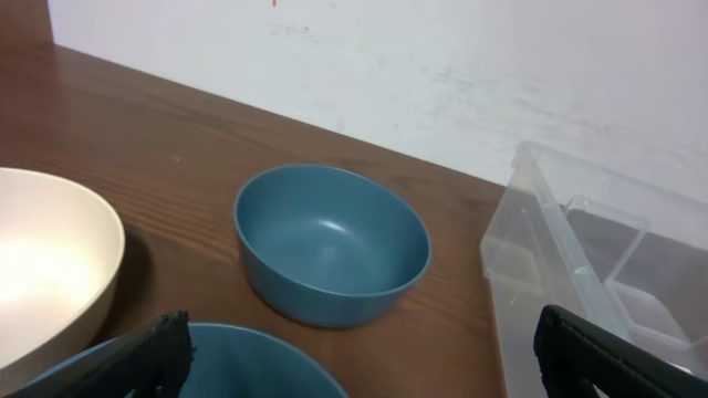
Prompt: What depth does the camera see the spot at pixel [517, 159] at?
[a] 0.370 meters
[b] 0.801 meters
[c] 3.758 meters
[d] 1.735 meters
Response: a

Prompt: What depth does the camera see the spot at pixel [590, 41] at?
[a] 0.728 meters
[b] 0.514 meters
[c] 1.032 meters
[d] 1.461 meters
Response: b

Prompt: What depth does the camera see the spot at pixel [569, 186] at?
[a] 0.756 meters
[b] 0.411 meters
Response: b

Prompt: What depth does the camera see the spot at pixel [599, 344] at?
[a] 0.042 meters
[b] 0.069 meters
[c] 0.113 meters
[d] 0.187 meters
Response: b

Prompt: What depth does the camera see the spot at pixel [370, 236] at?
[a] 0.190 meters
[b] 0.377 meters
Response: b

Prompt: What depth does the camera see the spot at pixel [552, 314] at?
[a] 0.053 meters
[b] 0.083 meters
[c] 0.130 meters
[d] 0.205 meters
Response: b

